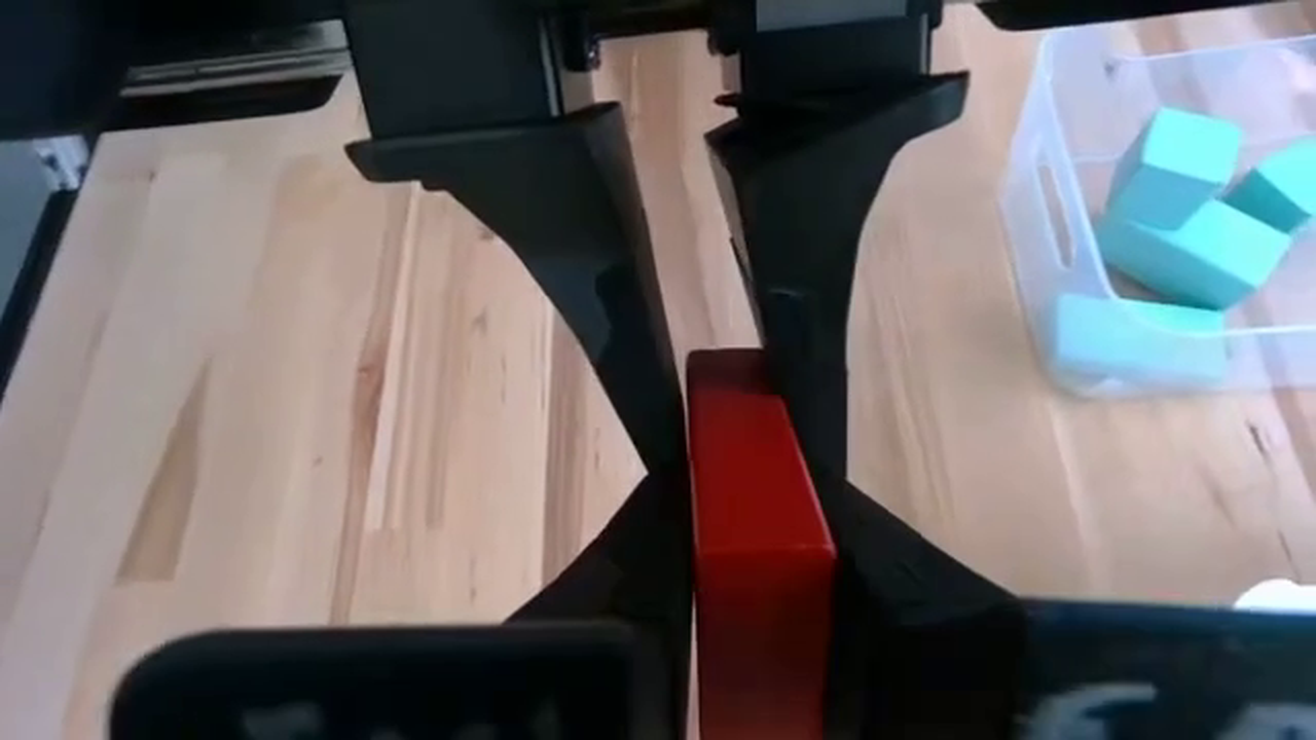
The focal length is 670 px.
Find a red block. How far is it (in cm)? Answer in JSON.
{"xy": [765, 553], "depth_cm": 7.1}
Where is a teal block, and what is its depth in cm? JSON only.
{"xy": [1131, 340], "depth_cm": 25.8}
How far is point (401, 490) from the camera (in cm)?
31.3
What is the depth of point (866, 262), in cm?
32.2
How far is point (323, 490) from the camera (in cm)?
31.9
